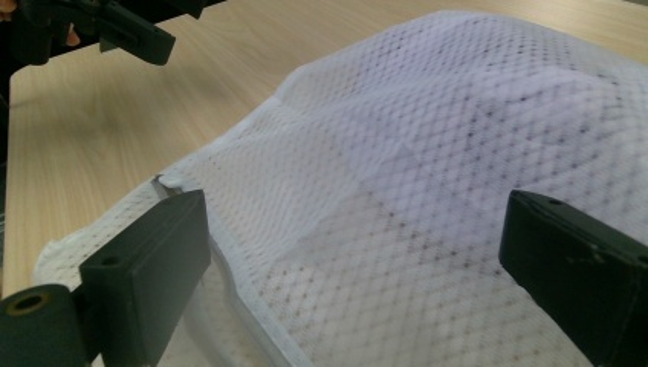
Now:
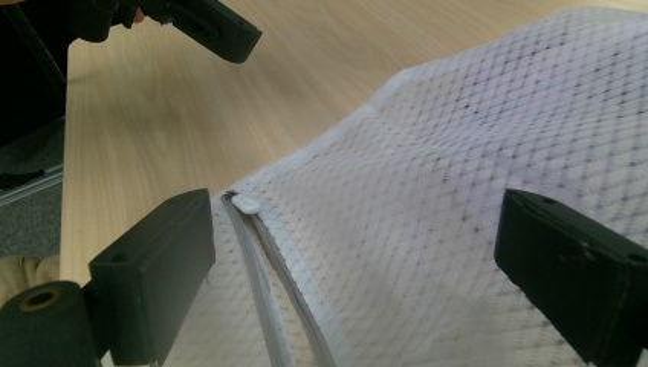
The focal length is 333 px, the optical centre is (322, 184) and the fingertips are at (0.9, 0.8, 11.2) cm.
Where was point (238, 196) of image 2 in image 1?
[164, 176]
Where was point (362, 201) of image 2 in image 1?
[268, 169]
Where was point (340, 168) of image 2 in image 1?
[250, 147]
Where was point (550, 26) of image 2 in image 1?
[412, 24]
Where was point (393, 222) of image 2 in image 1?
[294, 185]
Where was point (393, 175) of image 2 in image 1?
[292, 146]
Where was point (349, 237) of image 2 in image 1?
[258, 200]
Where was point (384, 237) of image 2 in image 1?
[286, 198]
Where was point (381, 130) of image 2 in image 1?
[282, 114]
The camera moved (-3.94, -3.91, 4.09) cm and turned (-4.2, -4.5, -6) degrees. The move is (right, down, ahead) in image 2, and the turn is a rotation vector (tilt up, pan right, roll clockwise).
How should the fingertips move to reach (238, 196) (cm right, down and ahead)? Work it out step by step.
Same point in image 1: (164, 176)
Lens distortion: small
Without the rotation = (164, 176) rotated by (4.2, 4.5, 6) degrees = (197, 137)
Parallax in y = 137 - 196 = -59 px
Pixels from centre = 137 - 184 = -47 px
Depth = (focal length · move down - pixels from centre · move ahead) / parallax = (333 · (-3.91) - (-47) · 4.09) / (-59) = (-1302.03 - (-192.23)) / (-59) = -1109.8 / (-59) = 18.8 cm
Right of the camera = (x - centre x) · depth / focal length = (238 - 322) · 18.8 / 333 = -4.7 cm
Down from the camera = (y - centre y) · depth / focal length = (196 - 184) · 18.8 / 333 = 0.7 cm
From the fingertips = (right, down, depth) - fingertips = (-4.7, 0.7, 18.8) - (0.9, 0.8, 11.2) = (-5.6, -0.1, 7.6) cm
Between the fingers? no
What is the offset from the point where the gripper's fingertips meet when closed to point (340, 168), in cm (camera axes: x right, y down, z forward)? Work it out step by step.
Same point in image 1: (250, 147)
Lens distortion: small
Without the rotation = (250, 147) rotated by (4.2, 4.5, 6) degrees = (282, 117)
Parallax in x = 282 - 340 = -58 px
Pixels from centre = 282 - 322 = -40 px
Depth = (focal length · move right - pixels from centre · move ahead) / parallax = (333 · (-3.94) - (-40) · 4.09) / (-58) = (-1312.02 - (-163.6)) / (-58) = -1148.42 / (-58) = 19.8 cm
Right of the camera = (x - centre x) · depth / focal length = (340 - 322) · 19.8 / 333 = 1.1 cm
Down from the camera = (y - centre y) · depth / focal length = (168 - 184) · 19.8 / 333 = -1.0 cm
From the fingertips = (right, down, depth) - fingertips = (1.1, -1.0, 19.8) - (0.9, 0.8, 11.2) = (0.2, -1.8, 8.6) cm
Between the fingers? no
